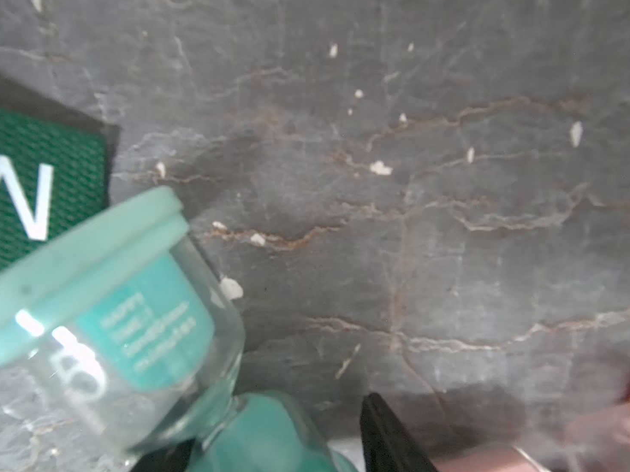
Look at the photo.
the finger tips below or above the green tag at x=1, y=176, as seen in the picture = below
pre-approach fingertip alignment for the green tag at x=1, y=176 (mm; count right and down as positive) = -69, -70
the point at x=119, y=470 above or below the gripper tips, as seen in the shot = below
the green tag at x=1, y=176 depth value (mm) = 67
